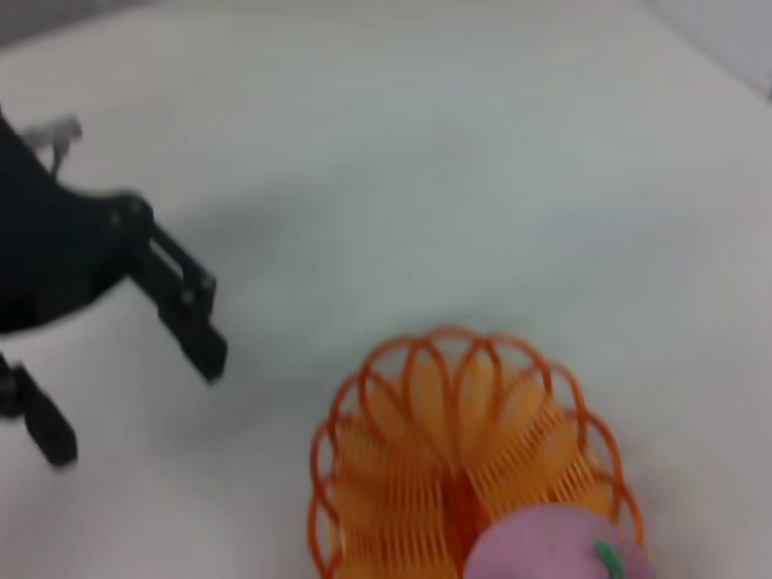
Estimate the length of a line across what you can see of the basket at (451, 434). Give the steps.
Physical span ≈ 13.7 cm
Edge pixels: (311, 479), (604, 425)
Apparent span = √((604 - 311)² + (479 - 425)²) = 298 px
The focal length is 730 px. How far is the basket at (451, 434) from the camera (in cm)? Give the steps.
Distance from the camera = focal length × physical span / apparent span = 730 × 13.7 / 298 = 33.6 cm
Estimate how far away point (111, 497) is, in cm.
35.6
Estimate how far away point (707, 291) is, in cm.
38.7
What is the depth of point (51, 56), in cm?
64.3
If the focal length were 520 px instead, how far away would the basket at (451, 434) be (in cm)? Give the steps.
Distance from the camera = focal length × physical span / apparent span = 520 × 13.7 / 298 = 23.9 cm
